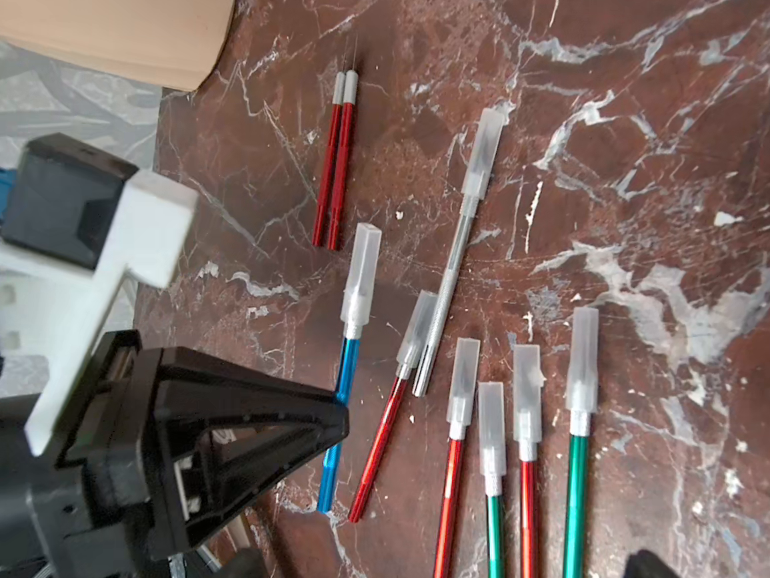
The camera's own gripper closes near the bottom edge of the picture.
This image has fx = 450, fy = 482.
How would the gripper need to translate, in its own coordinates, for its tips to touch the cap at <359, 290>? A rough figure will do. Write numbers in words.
Four centimetres to the left, one centimetre up and twelve centimetres forward
